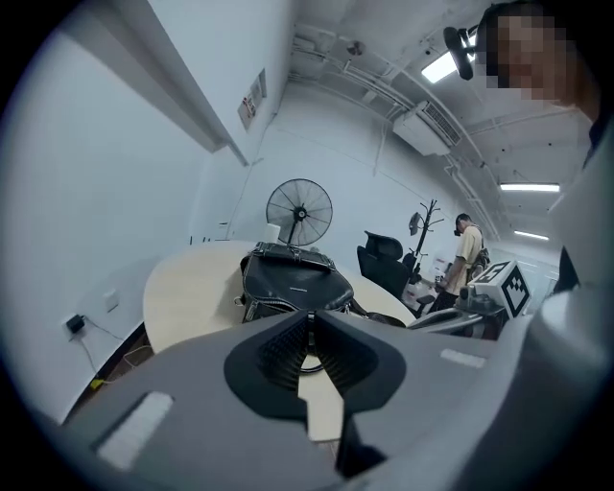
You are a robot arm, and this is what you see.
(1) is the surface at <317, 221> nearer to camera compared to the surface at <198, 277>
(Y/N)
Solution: N
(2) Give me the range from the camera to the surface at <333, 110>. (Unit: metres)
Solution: About 1.70 meters
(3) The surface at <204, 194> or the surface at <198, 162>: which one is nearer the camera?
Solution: The surface at <198, 162>
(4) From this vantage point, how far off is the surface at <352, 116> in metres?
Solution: About 1.75 meters
